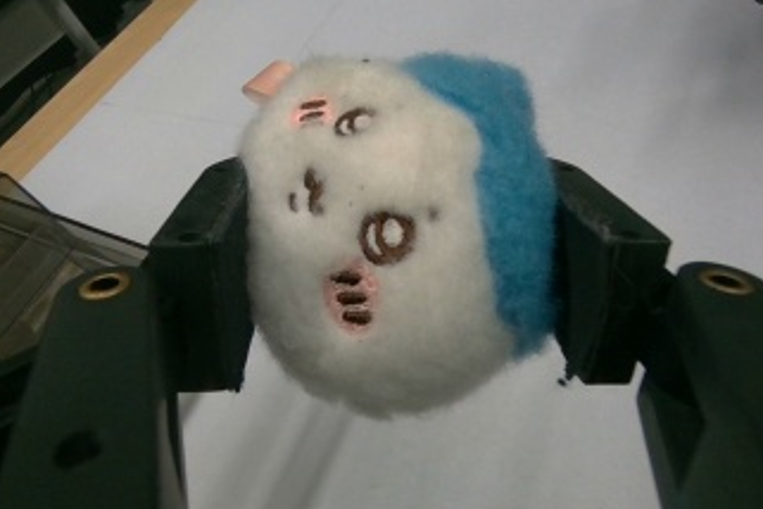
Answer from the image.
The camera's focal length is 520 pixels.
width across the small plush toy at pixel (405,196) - 4.8 cm
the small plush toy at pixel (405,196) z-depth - 7.5 cm
